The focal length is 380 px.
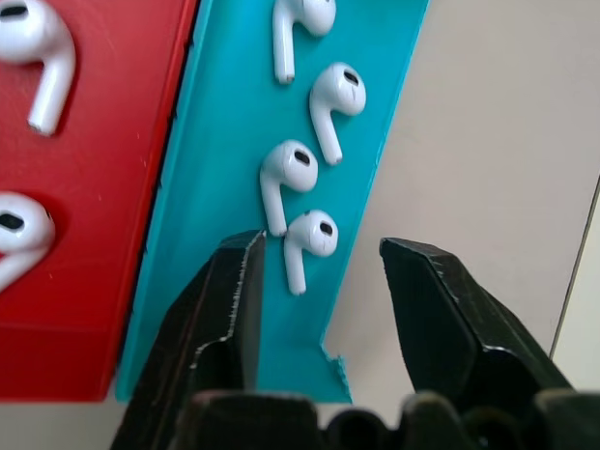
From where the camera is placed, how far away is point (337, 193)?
5.27 inches

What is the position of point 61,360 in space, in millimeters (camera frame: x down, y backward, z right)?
(36, -101, -64)

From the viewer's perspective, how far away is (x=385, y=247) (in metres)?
0.11

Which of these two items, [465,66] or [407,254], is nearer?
[407,254]

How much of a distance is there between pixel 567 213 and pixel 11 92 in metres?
0.23

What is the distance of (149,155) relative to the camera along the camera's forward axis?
0.11 meters

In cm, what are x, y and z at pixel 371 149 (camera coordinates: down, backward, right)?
(-2.7, -13.5, 2.5)

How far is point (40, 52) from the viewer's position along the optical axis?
0.09m

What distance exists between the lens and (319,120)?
0.398ft

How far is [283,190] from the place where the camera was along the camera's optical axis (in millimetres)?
126

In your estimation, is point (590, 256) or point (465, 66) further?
point (590, 256)

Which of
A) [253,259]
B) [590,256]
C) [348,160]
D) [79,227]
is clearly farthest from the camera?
[590,256]

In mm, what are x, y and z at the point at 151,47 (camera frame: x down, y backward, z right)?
(-48, -102, -40)

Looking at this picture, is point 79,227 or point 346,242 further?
point 346,242

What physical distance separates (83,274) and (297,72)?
88 millimetres

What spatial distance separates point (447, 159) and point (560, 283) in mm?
106

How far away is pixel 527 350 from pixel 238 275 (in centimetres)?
5.1

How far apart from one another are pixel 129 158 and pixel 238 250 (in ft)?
0.15

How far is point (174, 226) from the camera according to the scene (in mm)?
115

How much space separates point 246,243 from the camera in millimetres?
93

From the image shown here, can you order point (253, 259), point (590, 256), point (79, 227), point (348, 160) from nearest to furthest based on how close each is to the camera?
point (253, 259), point (79, 227), point (348, 160), point (590, 256)

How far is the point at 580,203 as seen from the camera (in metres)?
0.19

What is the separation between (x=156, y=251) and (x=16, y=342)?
0.04 meters
